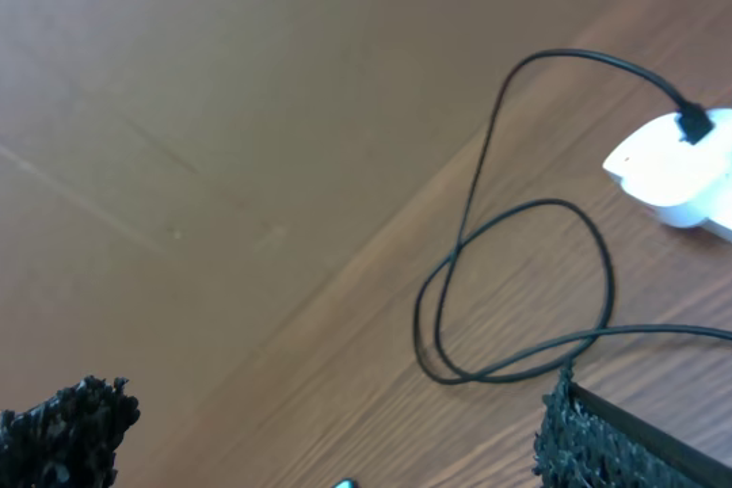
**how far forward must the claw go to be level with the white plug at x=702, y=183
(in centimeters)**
16.9 cm

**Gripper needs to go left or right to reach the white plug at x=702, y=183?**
right

